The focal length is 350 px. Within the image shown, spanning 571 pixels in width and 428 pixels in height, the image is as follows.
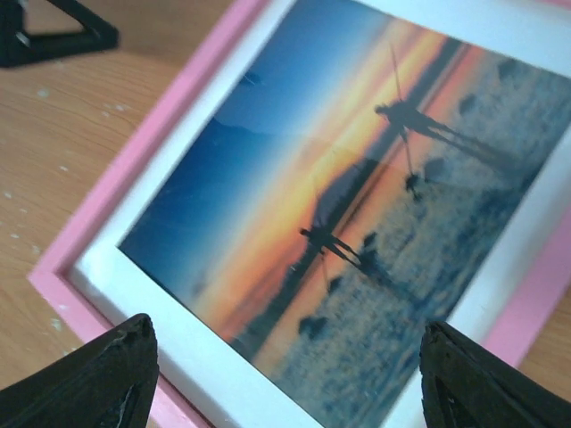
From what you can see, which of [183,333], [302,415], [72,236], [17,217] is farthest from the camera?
[17,217]

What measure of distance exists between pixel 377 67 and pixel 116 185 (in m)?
0.259

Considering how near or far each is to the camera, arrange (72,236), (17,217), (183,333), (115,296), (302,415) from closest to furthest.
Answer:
(302,415) → (183,333) → (115,296) → (72,236) → (17,217)

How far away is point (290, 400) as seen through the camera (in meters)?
0.245

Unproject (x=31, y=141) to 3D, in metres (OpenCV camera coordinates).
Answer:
(-0.281, -0.079, 0.382)

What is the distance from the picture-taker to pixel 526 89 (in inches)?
10.19

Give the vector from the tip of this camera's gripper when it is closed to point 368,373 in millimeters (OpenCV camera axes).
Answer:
(56, 77, 141)

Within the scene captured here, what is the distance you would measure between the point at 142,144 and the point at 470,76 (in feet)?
0.958

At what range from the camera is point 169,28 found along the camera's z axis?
0.372 metres

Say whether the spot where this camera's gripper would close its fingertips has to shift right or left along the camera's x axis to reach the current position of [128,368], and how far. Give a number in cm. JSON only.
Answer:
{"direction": "left", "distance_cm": 3.8}

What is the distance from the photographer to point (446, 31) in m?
0.287

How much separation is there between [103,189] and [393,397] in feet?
0.991

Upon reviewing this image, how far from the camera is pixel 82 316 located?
1.012 ft

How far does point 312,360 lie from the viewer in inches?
9.75

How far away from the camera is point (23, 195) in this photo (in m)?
0.365

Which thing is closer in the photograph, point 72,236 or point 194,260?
point 194,260

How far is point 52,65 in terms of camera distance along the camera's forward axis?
406mm

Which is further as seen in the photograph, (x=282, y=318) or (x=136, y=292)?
(x=136, y=292)

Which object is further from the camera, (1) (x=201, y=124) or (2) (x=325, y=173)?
(1) (x=201, y=124)

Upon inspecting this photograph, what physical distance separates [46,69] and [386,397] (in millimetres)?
486

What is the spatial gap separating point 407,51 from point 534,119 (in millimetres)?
112

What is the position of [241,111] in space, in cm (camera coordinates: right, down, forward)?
(-4.0, -9.1, 31.8)

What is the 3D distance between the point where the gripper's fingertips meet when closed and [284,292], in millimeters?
173

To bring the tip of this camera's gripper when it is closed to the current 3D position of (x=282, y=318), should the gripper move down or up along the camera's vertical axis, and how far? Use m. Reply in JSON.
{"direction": "down", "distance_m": 0.047}

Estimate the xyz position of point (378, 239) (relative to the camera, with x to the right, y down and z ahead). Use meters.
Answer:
(0.069, 0.020, 0.258)

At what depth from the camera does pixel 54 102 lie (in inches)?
15.31

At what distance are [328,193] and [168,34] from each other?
10.06 inches
